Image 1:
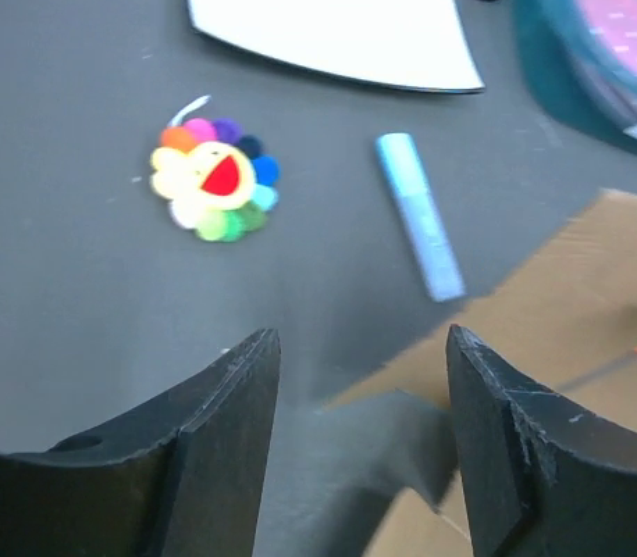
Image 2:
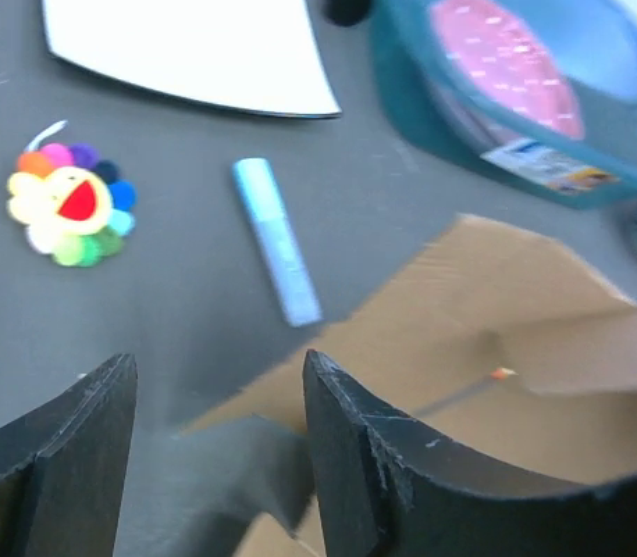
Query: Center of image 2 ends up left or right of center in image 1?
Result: right
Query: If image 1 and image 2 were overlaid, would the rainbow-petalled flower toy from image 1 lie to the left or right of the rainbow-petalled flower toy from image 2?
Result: right
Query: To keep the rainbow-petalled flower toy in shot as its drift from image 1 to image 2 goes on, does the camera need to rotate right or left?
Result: left
